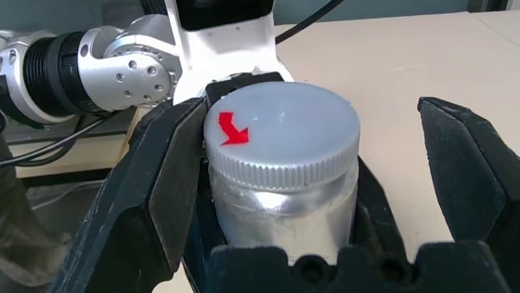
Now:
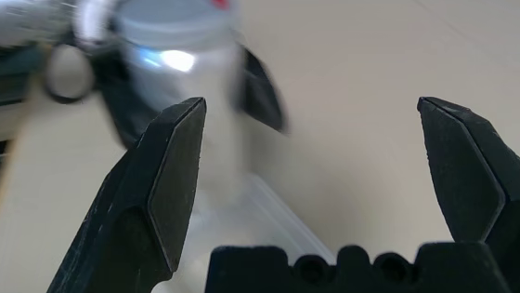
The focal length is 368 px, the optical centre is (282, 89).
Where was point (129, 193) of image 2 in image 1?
on the gripper
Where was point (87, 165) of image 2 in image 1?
hidden
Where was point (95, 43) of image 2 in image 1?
hidden
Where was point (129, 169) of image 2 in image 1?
on the gripper
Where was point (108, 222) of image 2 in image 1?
on the gripper
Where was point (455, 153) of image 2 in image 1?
on the gripper
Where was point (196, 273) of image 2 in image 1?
out of view
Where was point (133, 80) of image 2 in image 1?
hidden
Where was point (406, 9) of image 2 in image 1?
out of view
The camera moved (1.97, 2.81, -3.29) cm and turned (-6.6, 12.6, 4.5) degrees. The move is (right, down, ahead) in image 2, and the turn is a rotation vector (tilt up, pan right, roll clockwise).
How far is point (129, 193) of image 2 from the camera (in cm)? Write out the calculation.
Match in image 1: it moves with the camera, so can't triangulate
Depth ≈ 7.7 cm
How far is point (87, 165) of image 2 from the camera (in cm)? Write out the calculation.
Match in image 1: hidden, so can't triangulate
Depth ≈ 33.7 cm
